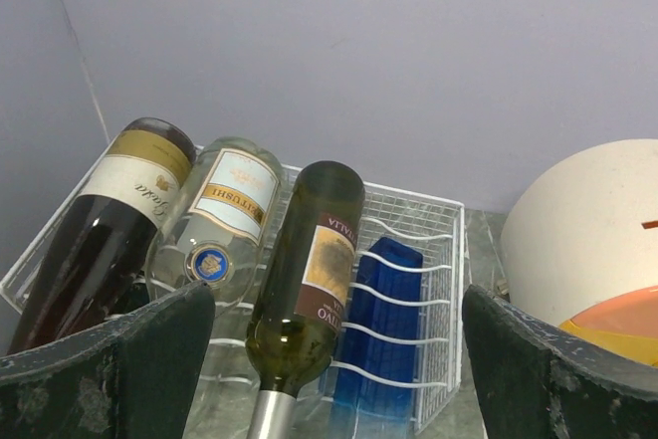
For the brown label located at (322, 299), what's the left/right correction for the gripper? Use centimetres.
=> 2.0 to the left
Sideways, where's the wine bottle located at (298, 311) compared to the fingertips? Use centimetres.
=> 3.7 to the left
Along the approach direction, how far is the brown label located at (322, 299) past the fingertips? Use centimetres.
=> 9.7
Report the distance the wine bottle located at (298, 311) lies ahead of the fingertips along the gripper's heading. Use centimetres.
=> 8.4
